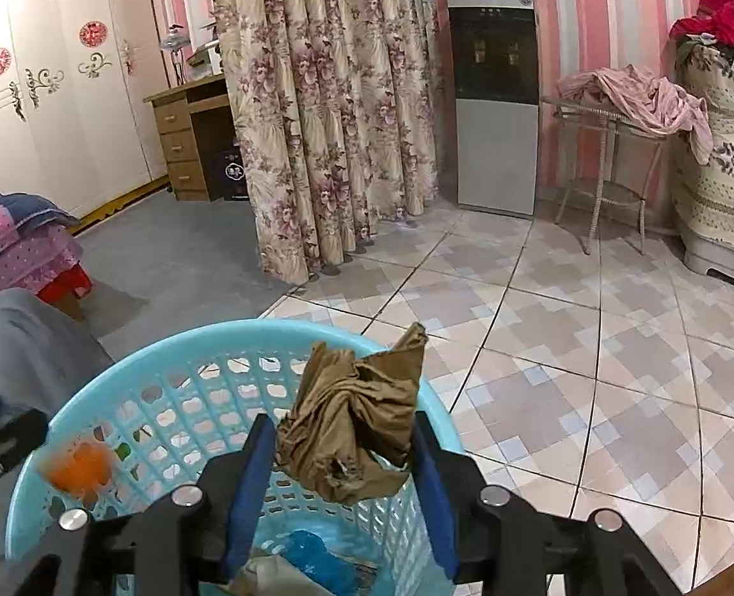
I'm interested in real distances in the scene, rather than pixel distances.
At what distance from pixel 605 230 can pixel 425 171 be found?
82.6cm

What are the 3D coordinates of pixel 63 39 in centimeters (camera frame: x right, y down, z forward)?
(-200.2, -181.9, 162.7)

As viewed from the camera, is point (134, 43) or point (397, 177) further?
point (134, 43)

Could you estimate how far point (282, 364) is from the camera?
0.261 m

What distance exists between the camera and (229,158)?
203.1 centimetres

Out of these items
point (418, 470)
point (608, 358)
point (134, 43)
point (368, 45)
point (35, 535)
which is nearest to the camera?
point (418, 470)

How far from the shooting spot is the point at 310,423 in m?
0.103

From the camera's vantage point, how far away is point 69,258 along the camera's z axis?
41.34 inches

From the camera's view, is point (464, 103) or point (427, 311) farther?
point (464, 103)

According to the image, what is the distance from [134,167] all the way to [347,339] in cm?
299.7

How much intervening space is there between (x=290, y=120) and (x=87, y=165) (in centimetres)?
213.1

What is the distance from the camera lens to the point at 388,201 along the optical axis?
55.54 inches

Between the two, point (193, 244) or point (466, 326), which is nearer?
point (466, 326)

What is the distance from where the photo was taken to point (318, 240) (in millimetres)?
1207

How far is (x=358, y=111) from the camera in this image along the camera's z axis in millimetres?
1134

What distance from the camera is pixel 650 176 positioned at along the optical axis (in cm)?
122.8

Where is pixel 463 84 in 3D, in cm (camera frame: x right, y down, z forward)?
(40.7, -87.5, 141.8)

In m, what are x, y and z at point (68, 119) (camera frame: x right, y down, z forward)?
(-1.976, -1.253, 1.896)

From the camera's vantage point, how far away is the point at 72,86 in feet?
6.018

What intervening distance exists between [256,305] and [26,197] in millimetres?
954

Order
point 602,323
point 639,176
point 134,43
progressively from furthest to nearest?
point 134,43 → point 639,176 → point 602,323

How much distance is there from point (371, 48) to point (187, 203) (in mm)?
1636

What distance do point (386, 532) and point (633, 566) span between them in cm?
27.5
